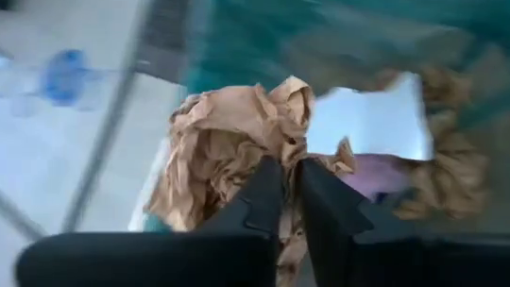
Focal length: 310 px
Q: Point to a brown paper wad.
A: x=226, y=137
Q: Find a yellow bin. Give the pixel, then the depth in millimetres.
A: Not in frame.
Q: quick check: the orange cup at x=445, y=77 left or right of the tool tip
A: Not in the image.
